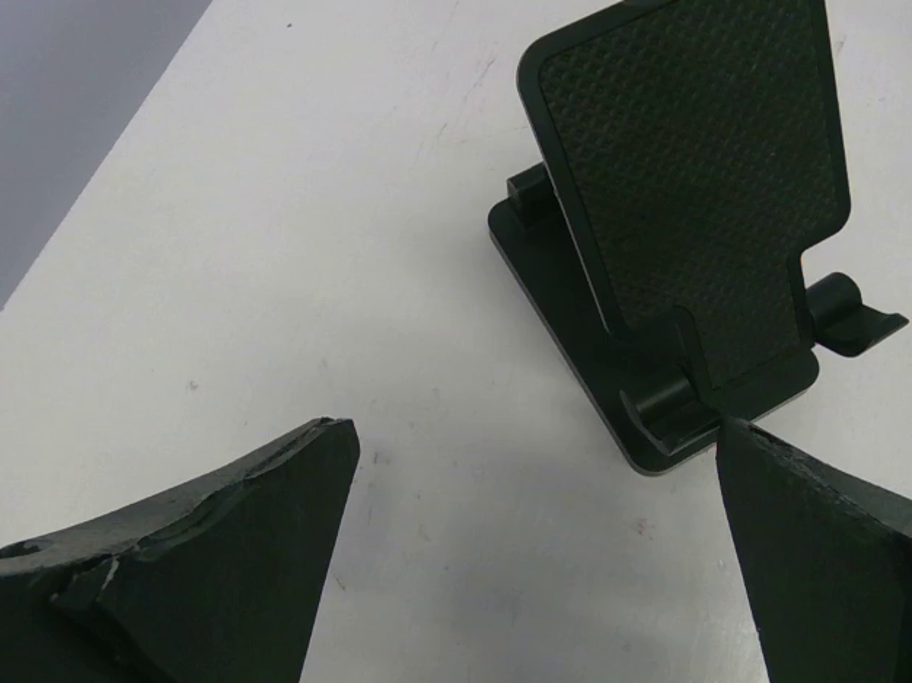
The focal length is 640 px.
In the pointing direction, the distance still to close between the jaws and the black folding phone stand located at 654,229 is 35 mm.
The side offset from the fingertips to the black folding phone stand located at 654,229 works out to 28 mm to the right.
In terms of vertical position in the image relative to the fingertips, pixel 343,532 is further down.
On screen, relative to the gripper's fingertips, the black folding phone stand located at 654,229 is higher.
